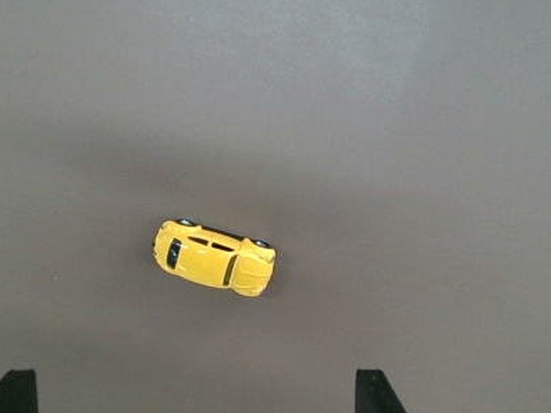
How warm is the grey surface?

Can't tell from a photo.

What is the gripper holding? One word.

Nothing

pointing line of jaws within 0.02 m of the car near 216,257

no

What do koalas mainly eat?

Eucalyptus leaves

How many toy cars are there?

There is one toy car.

If the hand keeps moving straight where it points, how far until the fingertips are level with the car near 216,257? Tell me briefly.

About 0.286 m along the axis.

